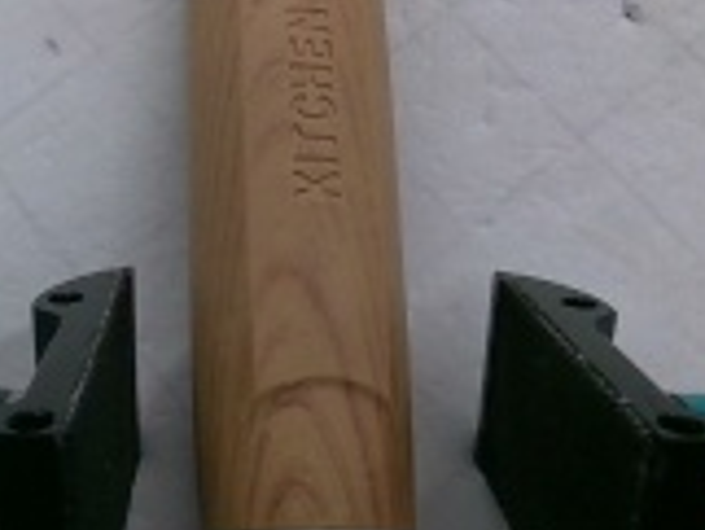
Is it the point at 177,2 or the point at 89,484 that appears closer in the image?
the point at 89,484

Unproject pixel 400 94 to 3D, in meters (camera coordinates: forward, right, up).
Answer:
(0.124, 0.006, 0.022)

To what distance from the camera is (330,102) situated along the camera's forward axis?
0.295 feet

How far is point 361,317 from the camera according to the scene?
0.08 m

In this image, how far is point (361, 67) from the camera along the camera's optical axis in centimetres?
9.3

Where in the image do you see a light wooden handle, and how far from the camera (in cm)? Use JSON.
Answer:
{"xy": [295, 181], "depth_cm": 8.6}

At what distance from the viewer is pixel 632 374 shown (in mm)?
77

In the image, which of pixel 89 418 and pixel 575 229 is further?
pixel 575 229

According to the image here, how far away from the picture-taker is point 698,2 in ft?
0.44

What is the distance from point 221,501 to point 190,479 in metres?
0.02

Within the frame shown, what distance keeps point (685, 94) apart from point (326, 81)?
0.06m

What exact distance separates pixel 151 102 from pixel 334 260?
4.7cm

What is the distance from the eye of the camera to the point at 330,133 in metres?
0.09

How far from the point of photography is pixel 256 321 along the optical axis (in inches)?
3.24

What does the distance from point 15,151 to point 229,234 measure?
0.04 m

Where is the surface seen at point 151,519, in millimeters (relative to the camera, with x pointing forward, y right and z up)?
(102, -22, -28)

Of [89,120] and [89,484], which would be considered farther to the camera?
[89,120]

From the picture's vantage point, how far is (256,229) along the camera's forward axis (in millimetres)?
85
